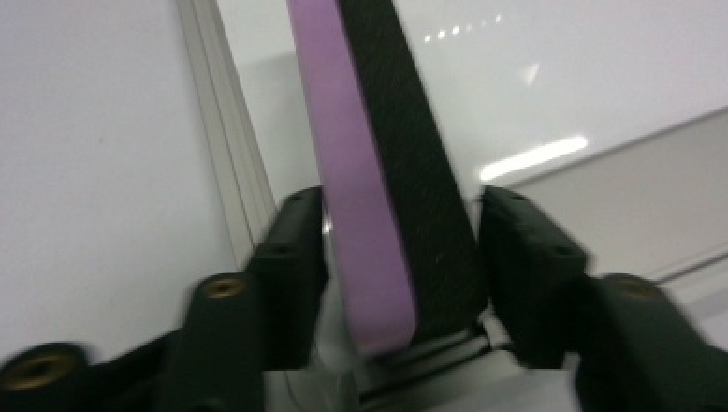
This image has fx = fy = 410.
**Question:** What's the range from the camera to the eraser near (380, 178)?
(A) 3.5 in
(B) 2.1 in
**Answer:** A

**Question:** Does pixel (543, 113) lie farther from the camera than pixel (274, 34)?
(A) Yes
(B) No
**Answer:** B

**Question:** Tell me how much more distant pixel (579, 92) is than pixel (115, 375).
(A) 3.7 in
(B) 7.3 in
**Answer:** A

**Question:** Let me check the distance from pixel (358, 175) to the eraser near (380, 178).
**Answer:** 0.2 in

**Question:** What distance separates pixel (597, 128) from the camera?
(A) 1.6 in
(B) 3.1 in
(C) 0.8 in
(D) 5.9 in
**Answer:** D

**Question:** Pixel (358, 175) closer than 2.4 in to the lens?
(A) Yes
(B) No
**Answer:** B

